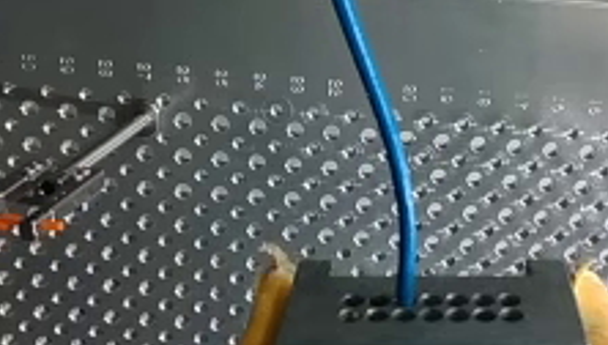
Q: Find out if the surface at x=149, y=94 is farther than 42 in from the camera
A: No
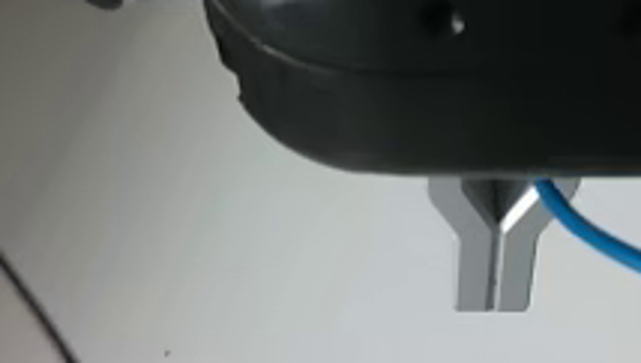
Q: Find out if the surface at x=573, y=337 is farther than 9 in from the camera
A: Yes
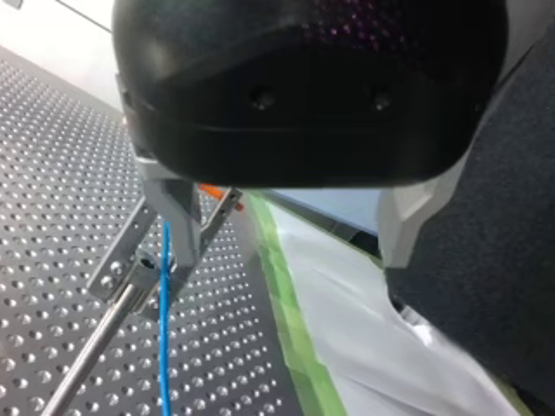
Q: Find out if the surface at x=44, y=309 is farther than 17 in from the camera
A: No
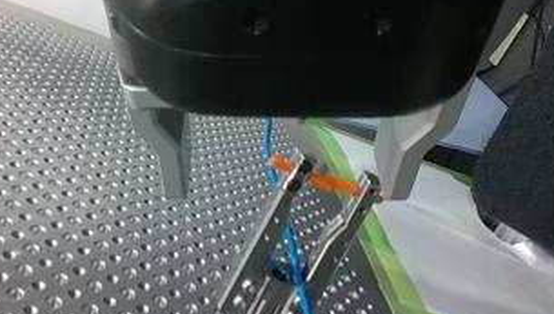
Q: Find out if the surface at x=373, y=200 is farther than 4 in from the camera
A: Yes
